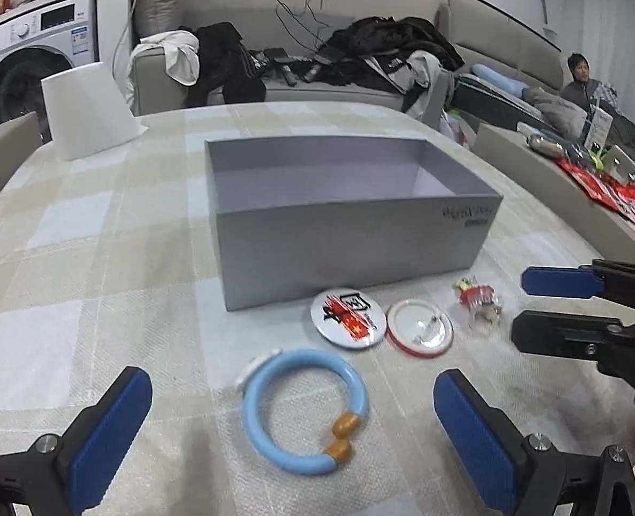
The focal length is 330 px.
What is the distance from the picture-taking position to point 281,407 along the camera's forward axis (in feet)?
0.45

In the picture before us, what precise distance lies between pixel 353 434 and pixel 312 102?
0.58 meters

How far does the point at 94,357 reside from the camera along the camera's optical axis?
0.452 feet

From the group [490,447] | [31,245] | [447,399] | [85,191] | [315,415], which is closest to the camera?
[490,447]

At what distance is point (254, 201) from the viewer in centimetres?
24.5

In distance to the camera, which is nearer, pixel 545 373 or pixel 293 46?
pixel 545 373

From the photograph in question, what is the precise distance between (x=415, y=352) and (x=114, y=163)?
36.1 centimetres

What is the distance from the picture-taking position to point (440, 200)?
0.18m

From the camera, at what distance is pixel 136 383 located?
0.298 ft

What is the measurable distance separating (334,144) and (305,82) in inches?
45.50

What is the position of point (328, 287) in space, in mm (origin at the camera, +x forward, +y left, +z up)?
(192, -6, -17)

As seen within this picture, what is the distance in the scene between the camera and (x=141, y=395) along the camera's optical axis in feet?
0.30

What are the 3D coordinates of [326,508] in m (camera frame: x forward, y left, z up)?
(0.102, -0.006, -0.097)

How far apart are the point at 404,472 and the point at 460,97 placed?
7.541ft

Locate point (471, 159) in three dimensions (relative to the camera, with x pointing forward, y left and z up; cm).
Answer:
(45.4, -23.7, 15.4)

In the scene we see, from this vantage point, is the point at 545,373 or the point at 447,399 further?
the point at 545,373

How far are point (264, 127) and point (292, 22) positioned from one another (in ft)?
4.59

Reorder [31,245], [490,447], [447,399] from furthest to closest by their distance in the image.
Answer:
1. [31,245]
2. [447,399]
3. [490,447]

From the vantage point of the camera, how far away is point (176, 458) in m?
0.11

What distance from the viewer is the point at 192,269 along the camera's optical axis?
19.9 cm

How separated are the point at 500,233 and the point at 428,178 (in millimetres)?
96

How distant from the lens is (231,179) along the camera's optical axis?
0.23 m

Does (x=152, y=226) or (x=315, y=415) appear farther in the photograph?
(x=152, y=226)
